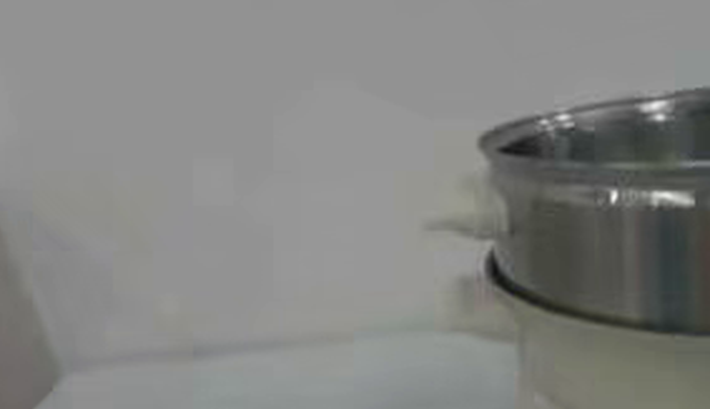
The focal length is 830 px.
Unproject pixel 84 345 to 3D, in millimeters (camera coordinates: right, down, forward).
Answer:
(-277, 144, 841)

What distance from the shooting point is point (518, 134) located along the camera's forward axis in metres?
0.54

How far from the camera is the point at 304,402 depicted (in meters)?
0.67

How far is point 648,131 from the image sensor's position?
1.876 feet

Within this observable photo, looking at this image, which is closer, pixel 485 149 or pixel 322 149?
pixel 485 149

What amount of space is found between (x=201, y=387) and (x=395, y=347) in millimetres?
178

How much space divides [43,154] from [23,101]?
0.177 ft

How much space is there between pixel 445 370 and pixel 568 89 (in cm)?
28.2

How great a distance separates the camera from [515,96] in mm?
770

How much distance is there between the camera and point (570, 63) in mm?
762

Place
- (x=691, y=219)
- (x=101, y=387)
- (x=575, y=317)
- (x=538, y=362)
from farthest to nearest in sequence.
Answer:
(x=101, y=387), (x=538, y=362), (x=575, y=317), (x=691, y=219)

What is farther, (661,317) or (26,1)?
(26,1)

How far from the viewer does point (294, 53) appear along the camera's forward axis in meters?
0.78

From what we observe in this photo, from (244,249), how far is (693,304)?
0.53 metres

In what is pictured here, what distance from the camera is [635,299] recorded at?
1.208 feet

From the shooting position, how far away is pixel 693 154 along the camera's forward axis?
1.882ft

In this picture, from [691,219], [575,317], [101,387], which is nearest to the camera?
[691,219]

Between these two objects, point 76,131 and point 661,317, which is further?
point 76,131

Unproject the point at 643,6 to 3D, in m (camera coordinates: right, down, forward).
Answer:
(0.259, -0.177, 0.749)

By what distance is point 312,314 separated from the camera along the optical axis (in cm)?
81.3

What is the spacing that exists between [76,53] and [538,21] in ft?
1.43

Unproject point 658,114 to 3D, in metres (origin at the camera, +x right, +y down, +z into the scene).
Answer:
(0.209, -0.062, 0.573)

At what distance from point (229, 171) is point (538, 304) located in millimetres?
448
